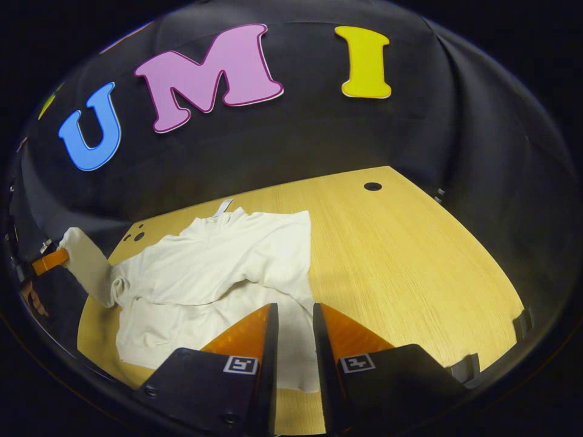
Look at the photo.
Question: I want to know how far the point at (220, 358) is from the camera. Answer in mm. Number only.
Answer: 64

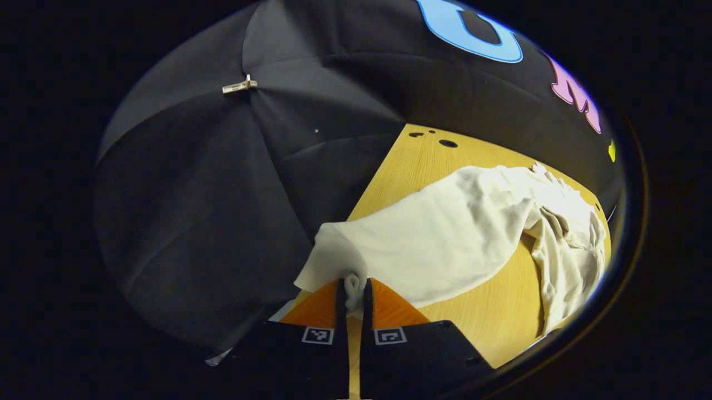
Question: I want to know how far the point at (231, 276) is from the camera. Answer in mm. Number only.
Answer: 382

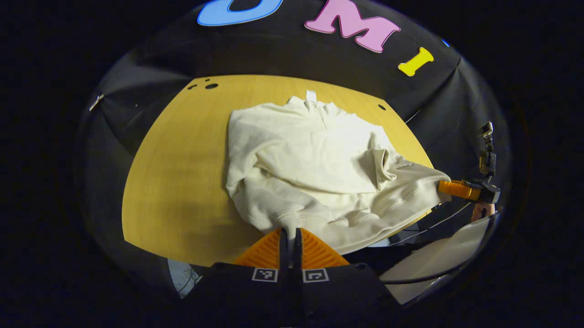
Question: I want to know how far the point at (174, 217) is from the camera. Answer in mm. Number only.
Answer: 204

